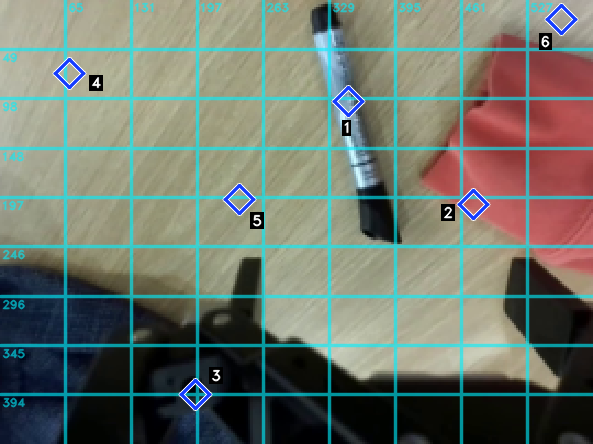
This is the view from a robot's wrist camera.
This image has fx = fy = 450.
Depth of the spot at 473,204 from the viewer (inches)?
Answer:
9.6 inches.
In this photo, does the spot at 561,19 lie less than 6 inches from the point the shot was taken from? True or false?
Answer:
False.
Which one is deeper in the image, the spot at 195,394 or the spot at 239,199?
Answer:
The spot at 239,199.
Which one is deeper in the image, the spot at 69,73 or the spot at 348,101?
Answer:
The spot at 69,73.
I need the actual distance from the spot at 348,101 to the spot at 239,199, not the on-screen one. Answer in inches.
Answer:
3.7 inches.
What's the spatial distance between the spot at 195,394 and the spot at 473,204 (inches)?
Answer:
7.3 inches.
